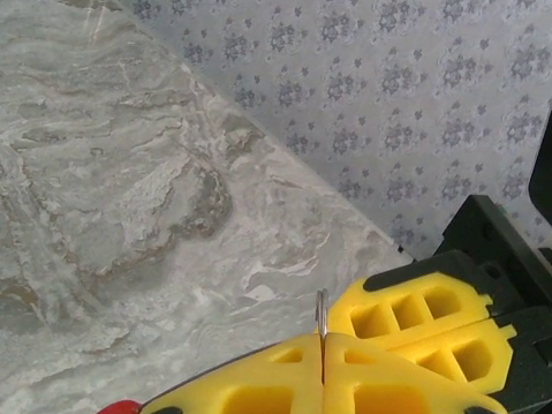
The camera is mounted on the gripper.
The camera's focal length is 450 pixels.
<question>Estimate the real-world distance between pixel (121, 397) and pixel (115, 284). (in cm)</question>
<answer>about 9.9 cm</answer>
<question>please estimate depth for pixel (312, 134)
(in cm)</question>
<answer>about 73.5 cm</answer>
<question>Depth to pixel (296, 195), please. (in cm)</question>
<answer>about 62.2 cm</answer>
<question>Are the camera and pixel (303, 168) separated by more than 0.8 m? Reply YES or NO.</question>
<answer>NO</answer>
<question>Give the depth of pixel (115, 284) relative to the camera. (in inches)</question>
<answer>about 16.6 in</answer>
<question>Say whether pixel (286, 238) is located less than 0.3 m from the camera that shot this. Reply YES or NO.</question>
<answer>NO</answer>
